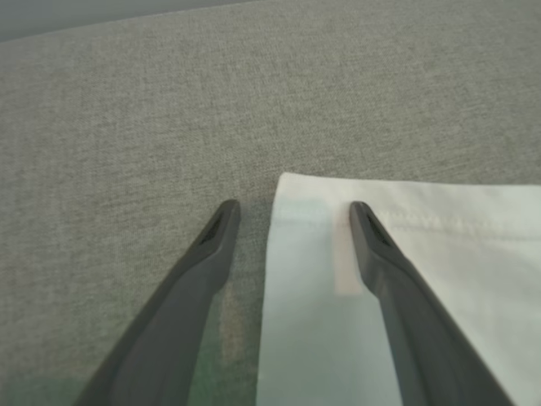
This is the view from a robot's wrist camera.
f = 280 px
Along the viewing direction, how far away is the spot at pixel (x=165, y=65)? No need to be exact. Answer: 11cm
What's the distance to the spot at pixel (x=183, y=274) from the camera position? No need to be exact. Answer: 7cm
Which one's further back, the spot at pixel (x=60, y=359) or the spot at pixel (x=214, y=114)? Answer: the spot at pixel (x=214, y=114)
the camera and the spot at pixel (x=269, y=272) less than 20cm apart? Write 1 for yes and 0 for no. Answer: 1
Estimate how far the spot at pixel (x=165, y=65) lies from the spot at pixel (x=214, y=114) in the physical scene. No need to be exact. Answer: 3cm
